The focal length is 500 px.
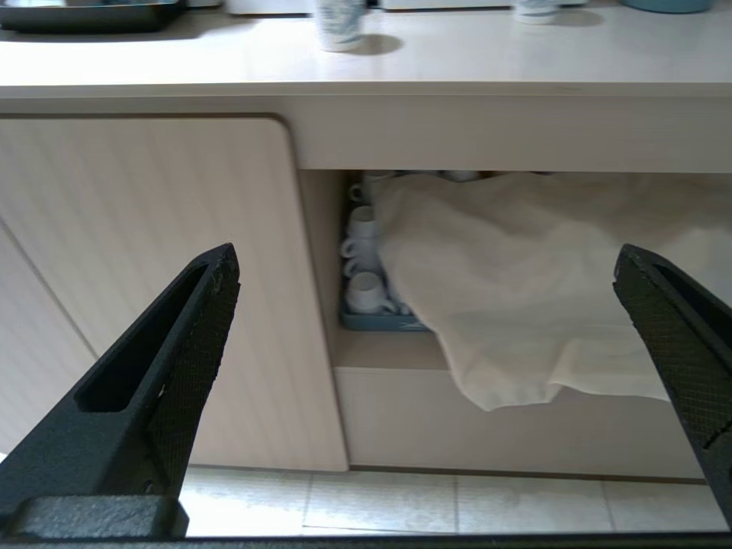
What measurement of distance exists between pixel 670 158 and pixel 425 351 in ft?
1.582

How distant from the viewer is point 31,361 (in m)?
0.913

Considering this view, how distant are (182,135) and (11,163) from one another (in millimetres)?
230

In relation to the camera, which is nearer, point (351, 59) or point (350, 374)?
point (351, 59)

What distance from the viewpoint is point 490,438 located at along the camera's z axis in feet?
3.209

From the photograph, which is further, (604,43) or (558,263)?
(558,263)

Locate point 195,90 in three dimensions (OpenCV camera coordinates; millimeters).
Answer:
(-180, -196, 538)

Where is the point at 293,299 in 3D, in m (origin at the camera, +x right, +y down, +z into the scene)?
(-0.104, 0.035, 0.731)

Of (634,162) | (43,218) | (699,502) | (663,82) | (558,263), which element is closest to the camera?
(663,82)

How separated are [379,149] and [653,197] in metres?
0.525

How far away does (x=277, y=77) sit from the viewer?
0.531m

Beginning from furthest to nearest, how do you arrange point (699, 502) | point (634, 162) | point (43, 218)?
point (699, 502) → point (43, 218) → point (634, 162)

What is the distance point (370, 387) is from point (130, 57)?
613mm

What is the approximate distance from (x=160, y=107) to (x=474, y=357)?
589 mm

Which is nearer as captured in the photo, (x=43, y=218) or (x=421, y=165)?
(x=421, y=165)

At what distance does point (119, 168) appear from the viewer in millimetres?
607

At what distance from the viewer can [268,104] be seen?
1.781ft

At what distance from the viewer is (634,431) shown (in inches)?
36.38

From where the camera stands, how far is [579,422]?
91.4 centimetres

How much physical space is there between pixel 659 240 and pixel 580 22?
0.347 meters

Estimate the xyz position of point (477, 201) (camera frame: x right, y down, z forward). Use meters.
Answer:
(0.193, -0.126, 0.848)

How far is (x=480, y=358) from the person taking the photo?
0.832 metres

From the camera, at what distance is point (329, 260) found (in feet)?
2.596
